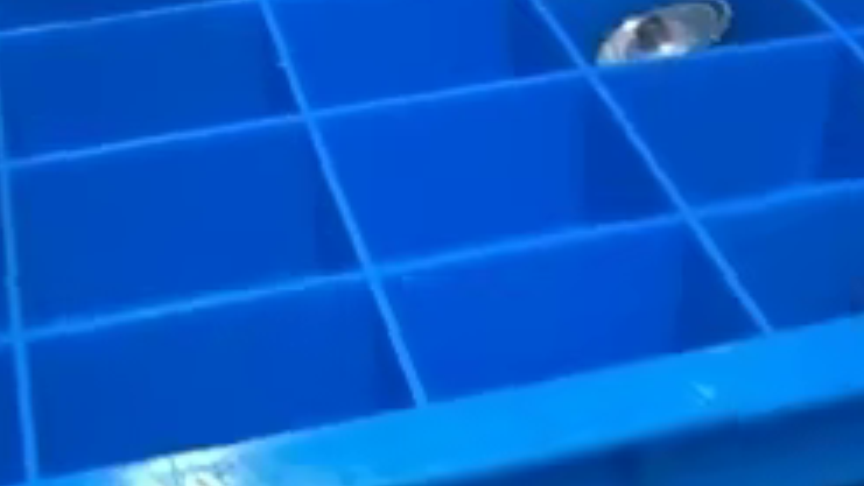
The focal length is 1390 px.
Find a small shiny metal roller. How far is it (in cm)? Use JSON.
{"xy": [680, 26], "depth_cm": 31.5}
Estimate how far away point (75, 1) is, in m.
0.35
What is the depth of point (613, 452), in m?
0.19
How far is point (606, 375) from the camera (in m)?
0.19
